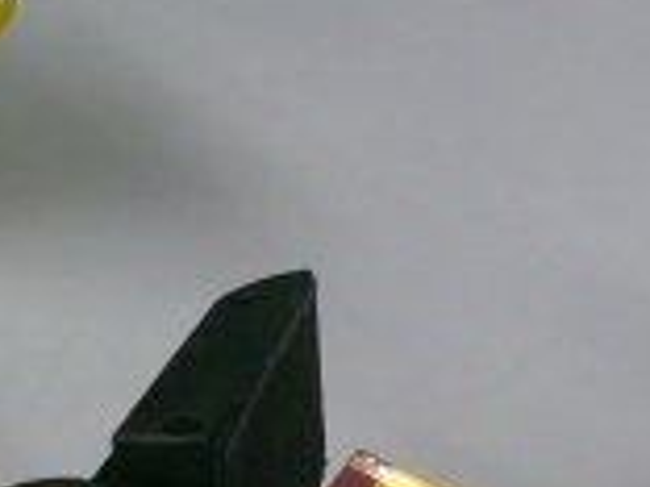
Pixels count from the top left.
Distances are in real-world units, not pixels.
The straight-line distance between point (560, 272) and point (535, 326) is 3 centimeters.
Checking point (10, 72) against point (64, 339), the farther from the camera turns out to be point (10, 72).
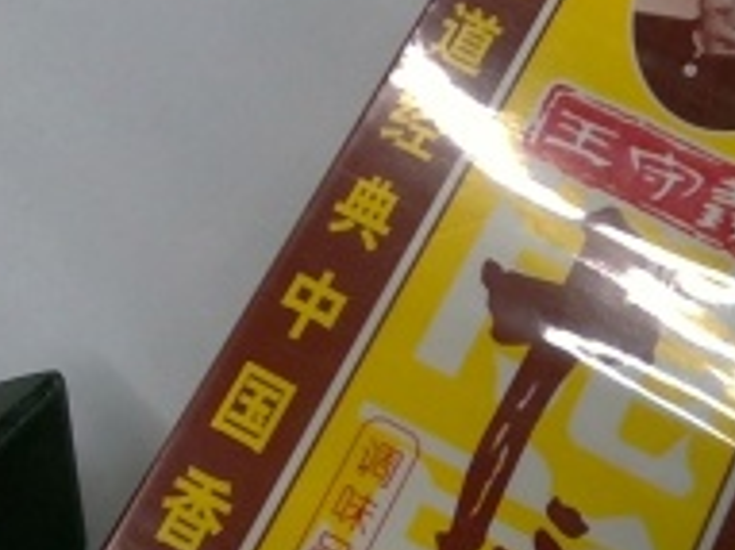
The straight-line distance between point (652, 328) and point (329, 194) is 3 centimeters.
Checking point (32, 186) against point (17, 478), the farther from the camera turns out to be point (32, 186).
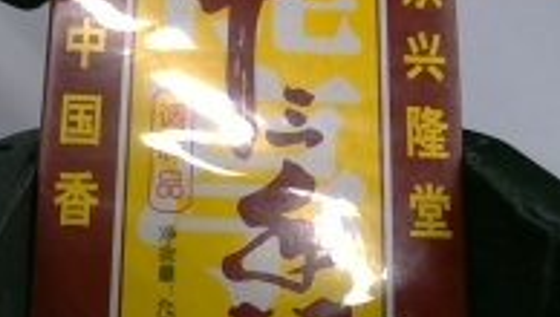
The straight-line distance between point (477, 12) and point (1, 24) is 26 centimeters.
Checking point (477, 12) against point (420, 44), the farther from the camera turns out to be point (477, 12).
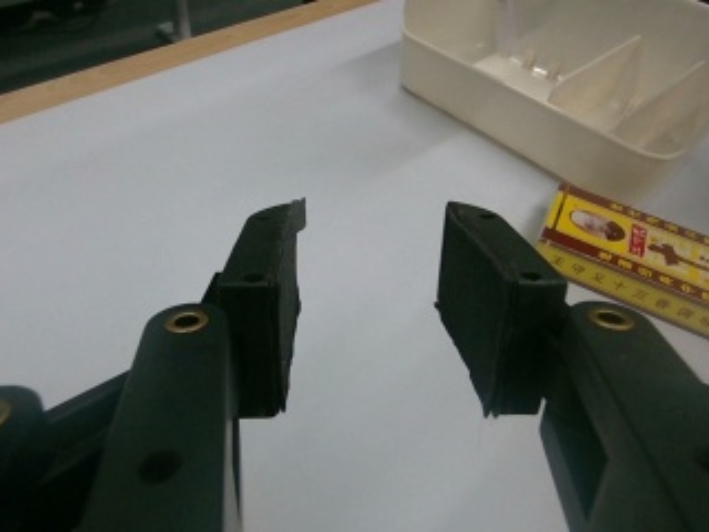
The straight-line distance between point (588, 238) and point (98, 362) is 27 centimeters.
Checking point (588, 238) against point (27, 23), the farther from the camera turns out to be point (27, 23).
